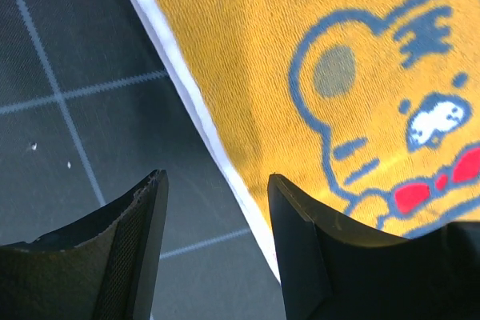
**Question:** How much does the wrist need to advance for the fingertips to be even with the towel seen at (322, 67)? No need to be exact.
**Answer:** 2 in

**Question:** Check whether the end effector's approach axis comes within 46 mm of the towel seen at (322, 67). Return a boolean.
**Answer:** false

